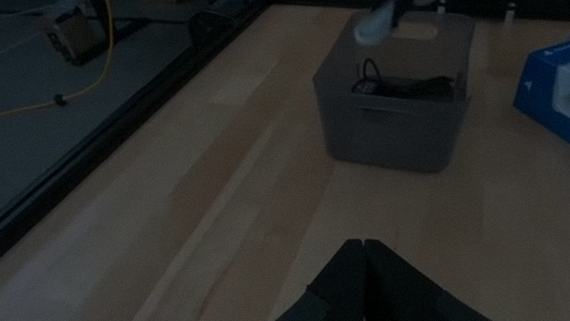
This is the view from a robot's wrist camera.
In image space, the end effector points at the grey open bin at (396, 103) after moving up.
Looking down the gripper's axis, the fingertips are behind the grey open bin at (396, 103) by twenty-five centimetres.
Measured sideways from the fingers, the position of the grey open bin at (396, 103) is five centimetres right.
